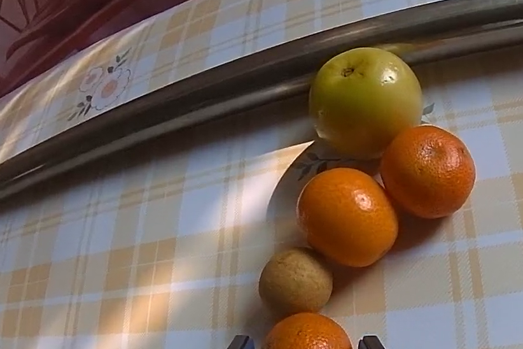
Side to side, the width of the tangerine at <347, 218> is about 3.8 centimetres.
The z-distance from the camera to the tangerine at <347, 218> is 16.8 centimetres.
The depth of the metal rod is 18.2 centimetres.
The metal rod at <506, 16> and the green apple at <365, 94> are 7.9 centimetres apart.
